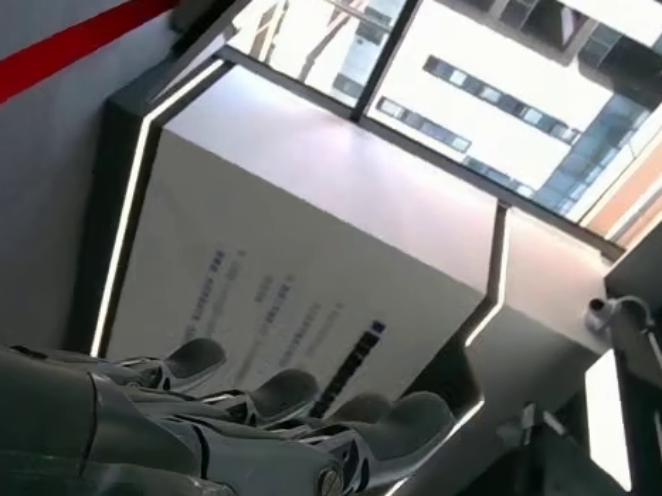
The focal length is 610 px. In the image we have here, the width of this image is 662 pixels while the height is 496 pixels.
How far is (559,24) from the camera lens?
130.81 inches

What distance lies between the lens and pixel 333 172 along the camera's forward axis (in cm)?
335.6

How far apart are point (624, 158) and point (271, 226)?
81.13 inches

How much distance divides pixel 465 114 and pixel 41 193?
2.424 metres

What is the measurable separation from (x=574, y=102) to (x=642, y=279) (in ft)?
3.474

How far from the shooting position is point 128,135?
314.8 cm

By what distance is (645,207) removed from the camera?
3.695 metres

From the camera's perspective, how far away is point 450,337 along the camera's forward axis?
10.514 ft

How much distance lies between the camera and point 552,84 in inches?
137.53

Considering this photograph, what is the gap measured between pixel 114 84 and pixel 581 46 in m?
2.472

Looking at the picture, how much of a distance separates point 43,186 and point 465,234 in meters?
2.176

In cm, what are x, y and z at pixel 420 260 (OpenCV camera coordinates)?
(43.1, 5.9, 303.6)

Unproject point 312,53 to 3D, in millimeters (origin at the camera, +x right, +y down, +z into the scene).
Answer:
(-120, -1205, 3774)

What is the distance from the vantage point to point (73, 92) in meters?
2.680

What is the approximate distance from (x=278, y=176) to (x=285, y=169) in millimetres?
86

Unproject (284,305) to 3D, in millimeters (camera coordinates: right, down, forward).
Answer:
(-274, 329, 3496)

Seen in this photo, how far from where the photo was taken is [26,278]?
3.106m

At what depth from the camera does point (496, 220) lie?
3.556 metres
